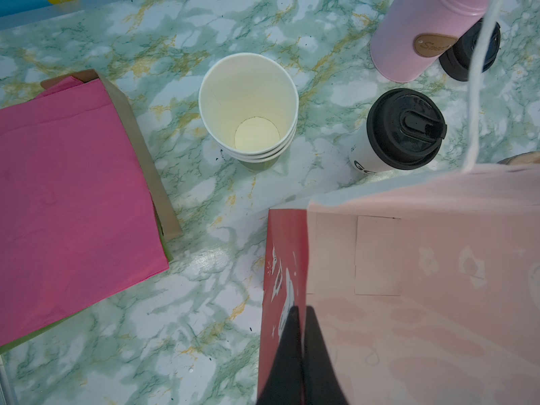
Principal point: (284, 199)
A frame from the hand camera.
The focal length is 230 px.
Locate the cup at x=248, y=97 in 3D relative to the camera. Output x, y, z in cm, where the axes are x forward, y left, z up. (25.9, 5.4, 9.9)
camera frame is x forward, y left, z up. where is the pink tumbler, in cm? (29.1, -16.1, 19.6)
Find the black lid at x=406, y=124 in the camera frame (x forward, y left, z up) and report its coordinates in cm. (24.4, -11.8, 6.6)
